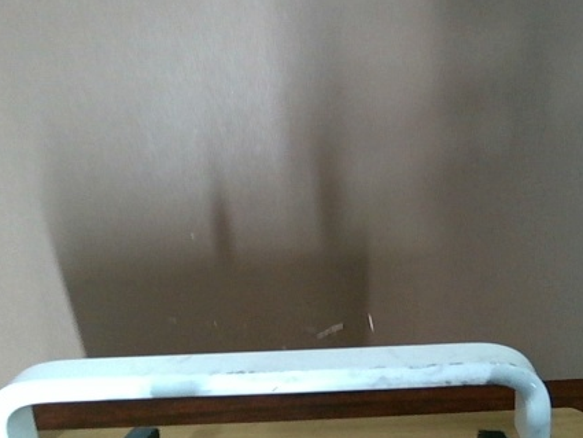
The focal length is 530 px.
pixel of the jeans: No jeans in view
